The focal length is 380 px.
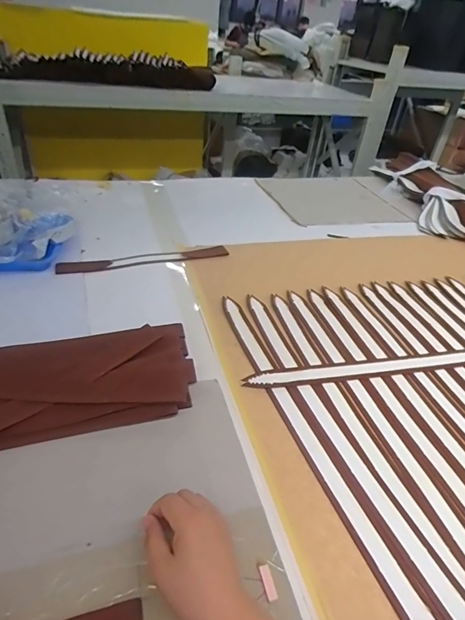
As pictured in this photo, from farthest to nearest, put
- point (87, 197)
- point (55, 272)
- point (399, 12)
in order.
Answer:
point (399, 12) → point (87, 197) → point (55, 272)

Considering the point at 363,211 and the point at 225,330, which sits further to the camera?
the point at 363,211

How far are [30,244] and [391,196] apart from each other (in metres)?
1.100

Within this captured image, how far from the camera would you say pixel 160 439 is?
478 millimetres

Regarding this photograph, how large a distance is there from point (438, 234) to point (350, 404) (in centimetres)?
74.4

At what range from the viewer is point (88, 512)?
16.30 inches

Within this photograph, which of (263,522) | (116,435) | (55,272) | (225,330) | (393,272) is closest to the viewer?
(263,522)

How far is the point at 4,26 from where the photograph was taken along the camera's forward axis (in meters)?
1.778

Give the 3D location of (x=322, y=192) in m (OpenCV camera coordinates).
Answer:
(0.297, -0.386, 1.260)

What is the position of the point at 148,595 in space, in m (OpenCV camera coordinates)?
(-0.077, 0.263, 0.354)

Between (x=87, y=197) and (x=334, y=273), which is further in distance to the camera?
(x=87, y=197)

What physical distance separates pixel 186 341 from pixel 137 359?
0.089 meters

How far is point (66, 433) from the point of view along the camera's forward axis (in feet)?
1.575

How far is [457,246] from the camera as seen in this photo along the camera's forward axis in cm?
98.6

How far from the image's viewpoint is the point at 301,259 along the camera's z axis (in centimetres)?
84.5

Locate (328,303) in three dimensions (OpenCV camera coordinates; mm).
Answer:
(185, -13, 740)

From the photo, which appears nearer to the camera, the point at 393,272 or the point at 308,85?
the point at 393,272

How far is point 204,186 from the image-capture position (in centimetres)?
125.8

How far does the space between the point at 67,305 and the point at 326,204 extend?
80.8cm

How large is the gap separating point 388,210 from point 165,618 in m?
1.179

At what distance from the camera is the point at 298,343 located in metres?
0.641

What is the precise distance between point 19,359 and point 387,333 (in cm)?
59.9

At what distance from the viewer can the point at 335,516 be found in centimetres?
42.1
